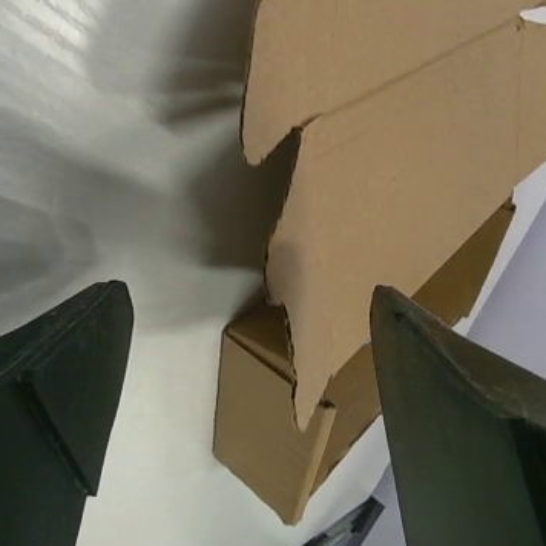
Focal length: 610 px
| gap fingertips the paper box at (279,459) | 12.5 centimetres |
